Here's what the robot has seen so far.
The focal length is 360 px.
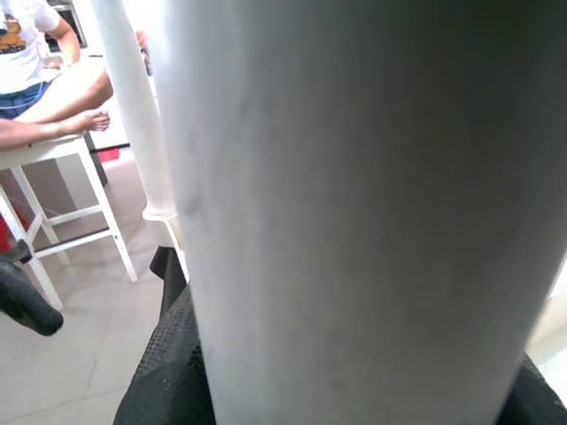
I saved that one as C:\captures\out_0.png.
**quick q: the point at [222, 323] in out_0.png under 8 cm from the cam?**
Yes

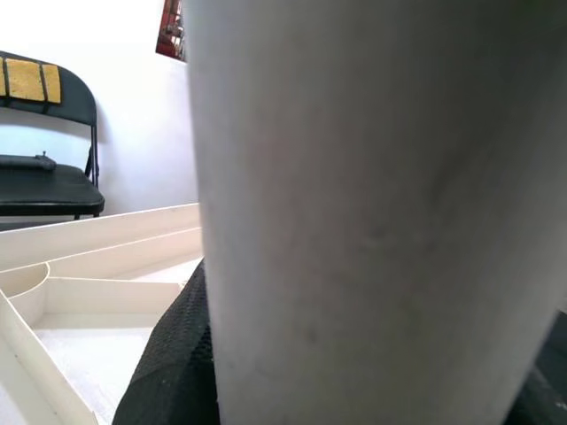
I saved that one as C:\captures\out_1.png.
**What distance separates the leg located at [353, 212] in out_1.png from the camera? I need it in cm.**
4.5

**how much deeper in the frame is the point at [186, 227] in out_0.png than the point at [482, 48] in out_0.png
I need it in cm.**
2.0

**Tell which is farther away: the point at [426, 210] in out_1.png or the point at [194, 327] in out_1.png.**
point at [194, 327] in out_1.png

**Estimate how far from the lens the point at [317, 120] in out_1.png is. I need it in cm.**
4.2

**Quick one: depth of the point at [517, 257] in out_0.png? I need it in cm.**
5.1

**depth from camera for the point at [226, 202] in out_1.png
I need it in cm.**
5.2

